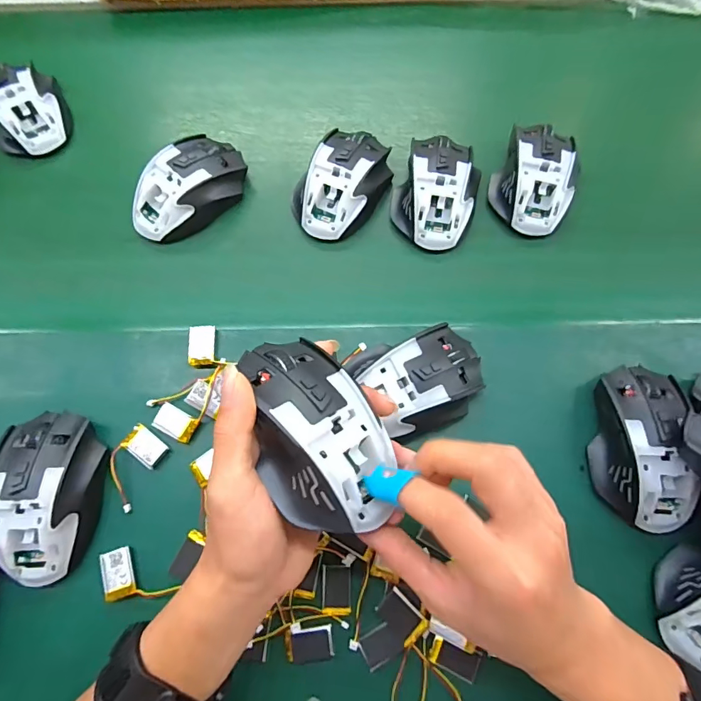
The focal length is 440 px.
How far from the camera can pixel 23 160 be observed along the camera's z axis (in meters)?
0.44

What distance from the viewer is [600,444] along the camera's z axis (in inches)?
13.30

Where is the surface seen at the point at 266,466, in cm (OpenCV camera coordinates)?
(-4.4, 6.1, 23.5)

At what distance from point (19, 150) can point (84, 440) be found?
1.027 feet

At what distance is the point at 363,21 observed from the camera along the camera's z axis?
1.700 feet

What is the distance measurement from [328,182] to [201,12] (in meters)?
0.33

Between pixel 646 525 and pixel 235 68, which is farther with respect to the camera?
pixel 235 68

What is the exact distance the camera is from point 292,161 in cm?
43.7

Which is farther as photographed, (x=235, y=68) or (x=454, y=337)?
(x=235, y=68)

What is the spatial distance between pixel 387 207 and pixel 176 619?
1.172 feet

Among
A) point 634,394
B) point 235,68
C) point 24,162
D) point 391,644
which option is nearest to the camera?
point 391,644

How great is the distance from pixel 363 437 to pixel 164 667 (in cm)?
15.5

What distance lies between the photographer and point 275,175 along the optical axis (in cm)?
43.3

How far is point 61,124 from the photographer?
44.2cm

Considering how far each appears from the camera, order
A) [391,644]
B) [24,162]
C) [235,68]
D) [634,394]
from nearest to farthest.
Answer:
[391,644], [634,394], [24,162], [235,68]

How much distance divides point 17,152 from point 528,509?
54.4 cm

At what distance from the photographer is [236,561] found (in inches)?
8.61

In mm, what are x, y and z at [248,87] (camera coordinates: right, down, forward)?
(-113, -291, 486)

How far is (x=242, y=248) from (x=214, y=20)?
1.055ft

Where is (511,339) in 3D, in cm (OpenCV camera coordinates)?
(14.1, -1.0, 39.0)

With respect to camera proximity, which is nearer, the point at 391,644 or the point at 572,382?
the point at 391,644

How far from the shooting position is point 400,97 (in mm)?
472

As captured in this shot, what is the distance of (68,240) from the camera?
1.345 ft
